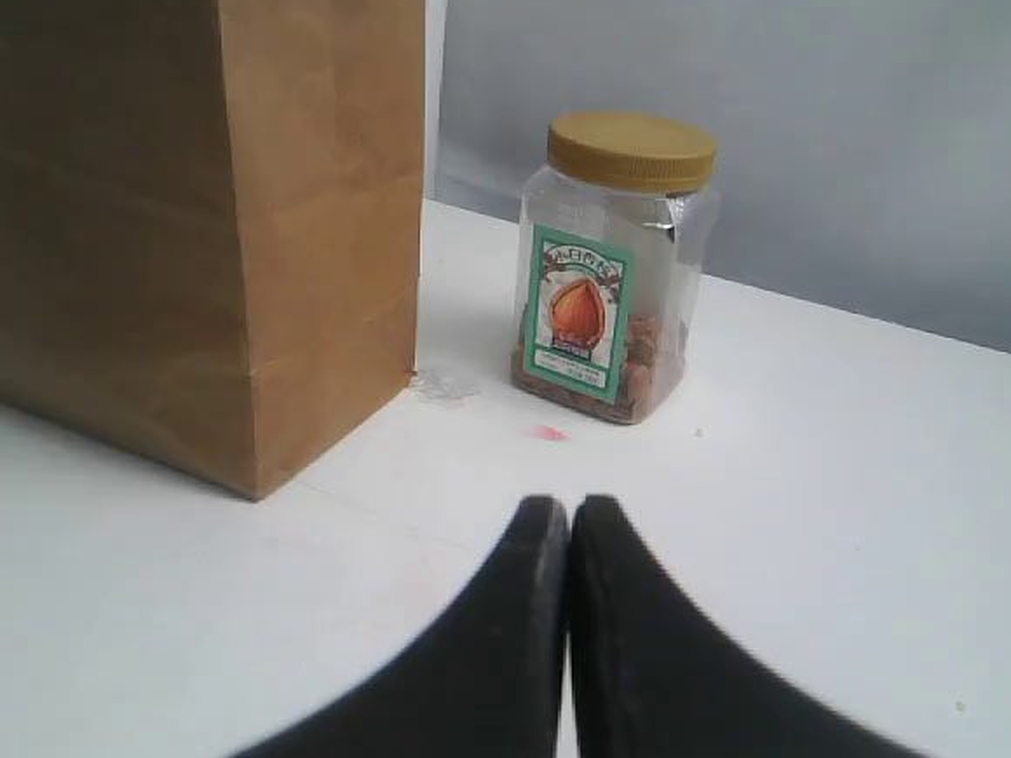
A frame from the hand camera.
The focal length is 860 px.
- Judging from the image, how far is the mustard lid at [633, 152] from the bag at [211, 136]? Reply in plain English.
- Estimated: 0.204 metres.
- how long the jar in real life
Reply in plain English.
- About 0.175 metres.
- Which lies at the greater depth: the jar or the bag? Reply in plain English.
- The jar, by depth.
